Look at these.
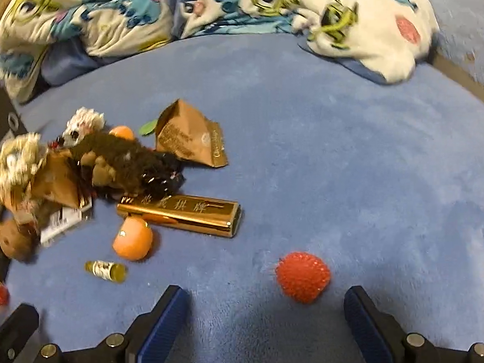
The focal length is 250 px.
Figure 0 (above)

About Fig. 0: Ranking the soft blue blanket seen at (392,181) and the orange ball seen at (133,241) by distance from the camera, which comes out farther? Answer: soft blue blanket
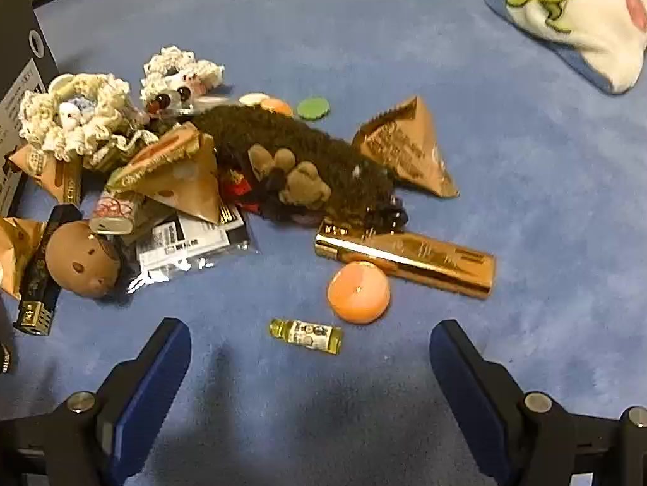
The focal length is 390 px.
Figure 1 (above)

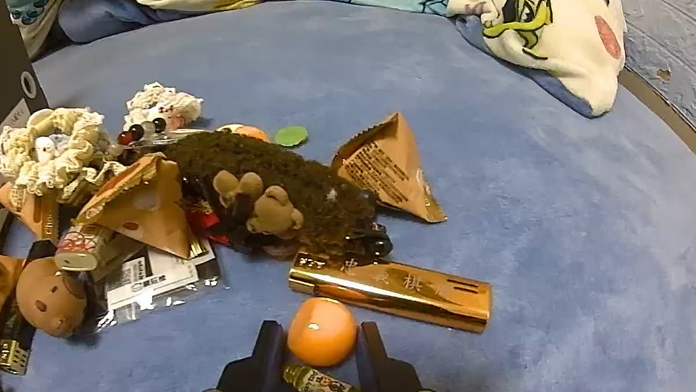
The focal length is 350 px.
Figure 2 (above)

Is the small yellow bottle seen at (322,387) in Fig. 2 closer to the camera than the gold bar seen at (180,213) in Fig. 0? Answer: yes
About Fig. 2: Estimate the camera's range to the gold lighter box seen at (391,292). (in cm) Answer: 12.8
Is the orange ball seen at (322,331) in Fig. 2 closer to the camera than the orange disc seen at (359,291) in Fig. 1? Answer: yes
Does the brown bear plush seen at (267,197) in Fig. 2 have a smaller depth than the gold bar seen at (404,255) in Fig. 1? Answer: yes
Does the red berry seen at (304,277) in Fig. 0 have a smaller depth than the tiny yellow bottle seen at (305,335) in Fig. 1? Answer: yes
